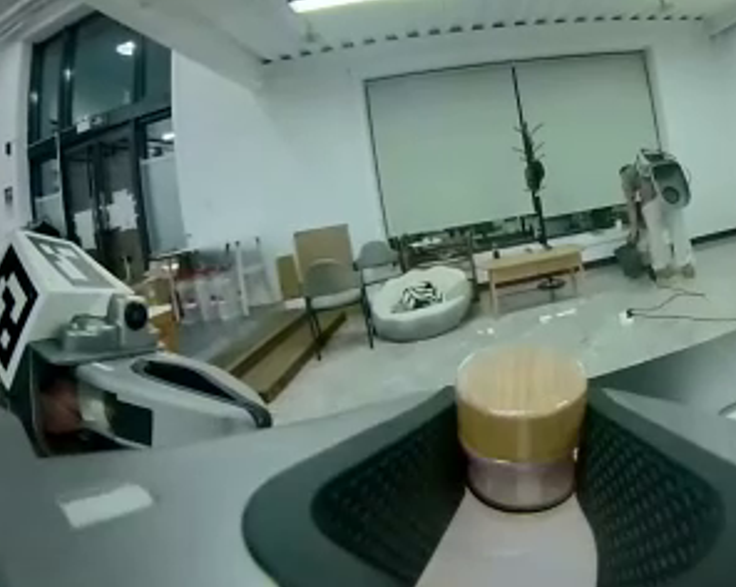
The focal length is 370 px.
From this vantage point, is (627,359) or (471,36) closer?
(627,359)

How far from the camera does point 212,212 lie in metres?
4.518

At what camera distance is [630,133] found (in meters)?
3.260

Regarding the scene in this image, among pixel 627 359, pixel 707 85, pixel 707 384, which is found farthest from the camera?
pixel 707 85

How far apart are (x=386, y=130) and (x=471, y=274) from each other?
1.865 m

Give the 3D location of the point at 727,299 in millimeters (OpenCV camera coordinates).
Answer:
(2373, 171, 1798)

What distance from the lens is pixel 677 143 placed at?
9.829ft

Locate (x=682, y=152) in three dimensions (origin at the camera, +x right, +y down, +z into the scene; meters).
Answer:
(3.450, -1.532, 3.003)

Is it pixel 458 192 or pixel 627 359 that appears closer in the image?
pixel 627 359

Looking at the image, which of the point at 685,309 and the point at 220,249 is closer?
the point at 685,309

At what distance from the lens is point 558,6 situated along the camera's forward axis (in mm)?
2678

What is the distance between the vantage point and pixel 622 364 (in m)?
1.725

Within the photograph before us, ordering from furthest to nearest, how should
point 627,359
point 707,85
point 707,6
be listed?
point 707,85, point 707,6, point 627,359

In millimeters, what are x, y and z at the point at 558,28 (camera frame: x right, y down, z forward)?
(1864, -2917, 3100)

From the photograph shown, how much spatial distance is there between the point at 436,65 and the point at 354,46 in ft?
3.030

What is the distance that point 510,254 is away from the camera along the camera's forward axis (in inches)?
133.95

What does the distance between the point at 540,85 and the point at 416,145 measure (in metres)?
1.584

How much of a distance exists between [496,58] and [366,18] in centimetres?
145.4

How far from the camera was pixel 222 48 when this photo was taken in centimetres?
324.5

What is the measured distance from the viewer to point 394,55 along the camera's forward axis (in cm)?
369.0

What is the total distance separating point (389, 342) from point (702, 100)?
4425 millimetres

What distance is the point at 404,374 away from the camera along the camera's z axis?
258.6 cm

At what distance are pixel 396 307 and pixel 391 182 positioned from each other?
5.219 feet
